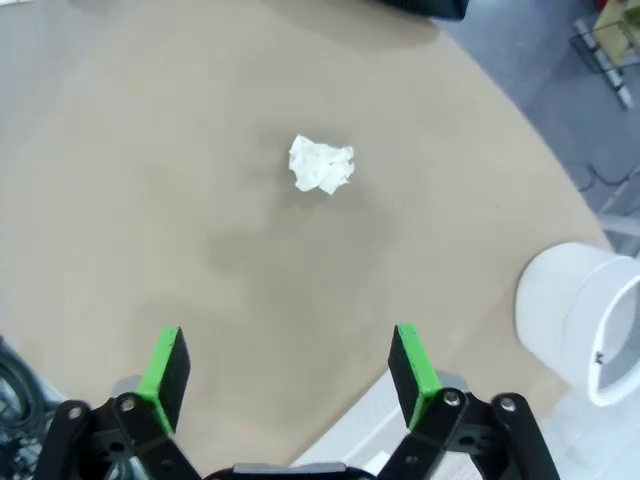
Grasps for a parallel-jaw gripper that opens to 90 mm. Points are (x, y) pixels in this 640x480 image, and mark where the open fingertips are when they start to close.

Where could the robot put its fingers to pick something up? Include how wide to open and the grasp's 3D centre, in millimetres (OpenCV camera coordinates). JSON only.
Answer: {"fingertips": [[284, 141], [351, 187]], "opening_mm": 72, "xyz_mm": [-2, -74, 316]}

